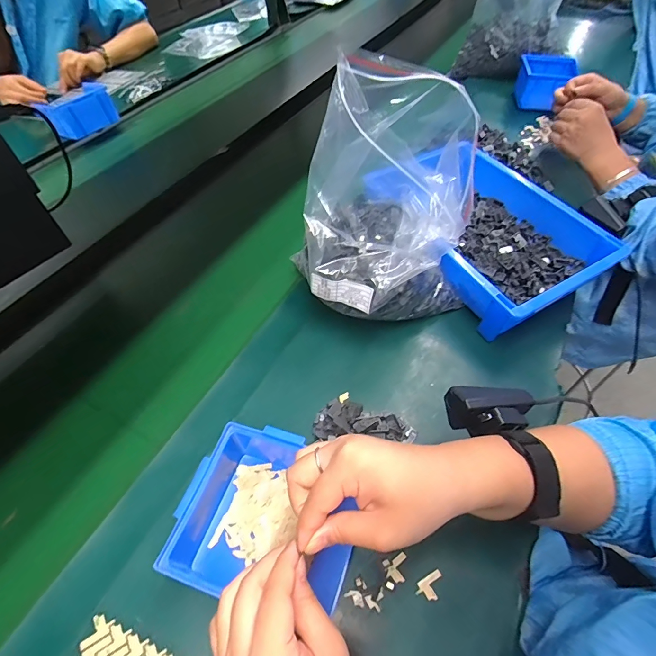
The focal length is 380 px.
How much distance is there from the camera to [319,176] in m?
0.383

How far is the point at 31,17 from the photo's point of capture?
101.2 cm

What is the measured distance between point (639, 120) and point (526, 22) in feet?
1.255

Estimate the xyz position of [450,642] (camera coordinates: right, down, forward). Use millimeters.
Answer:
(97, 249, 300)

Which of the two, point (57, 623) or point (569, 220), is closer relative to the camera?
point (57, 623)

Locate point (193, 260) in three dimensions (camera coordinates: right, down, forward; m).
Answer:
(-0.231, -0.116, 0.653)

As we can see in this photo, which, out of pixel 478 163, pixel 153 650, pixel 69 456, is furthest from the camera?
pixel 478 163

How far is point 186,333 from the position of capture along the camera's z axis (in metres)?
0.495

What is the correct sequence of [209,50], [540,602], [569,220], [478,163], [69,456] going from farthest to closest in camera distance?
1. [209,50]
2. [478,163]
3. [569,220]
4. [69,456]
5. [540,602]

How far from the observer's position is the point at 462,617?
30.9cm

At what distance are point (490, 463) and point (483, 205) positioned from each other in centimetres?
46.0

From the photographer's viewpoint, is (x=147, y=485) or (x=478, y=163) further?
(x=478, y=163)

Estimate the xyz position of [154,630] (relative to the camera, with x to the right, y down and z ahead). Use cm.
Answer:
(-14.0, 24.2, 30.6)

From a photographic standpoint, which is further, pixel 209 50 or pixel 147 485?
pixel 209 50

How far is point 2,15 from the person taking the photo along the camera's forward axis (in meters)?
0.956

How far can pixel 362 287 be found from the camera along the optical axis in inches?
16.10

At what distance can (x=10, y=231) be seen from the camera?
522 mm

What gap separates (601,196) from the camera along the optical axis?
58.7 centimetres

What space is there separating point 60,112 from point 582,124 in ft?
3.210

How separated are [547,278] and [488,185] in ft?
0.650

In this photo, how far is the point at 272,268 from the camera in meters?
0.556

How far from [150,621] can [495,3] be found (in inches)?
51.18

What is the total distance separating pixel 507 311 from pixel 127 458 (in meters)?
0.443
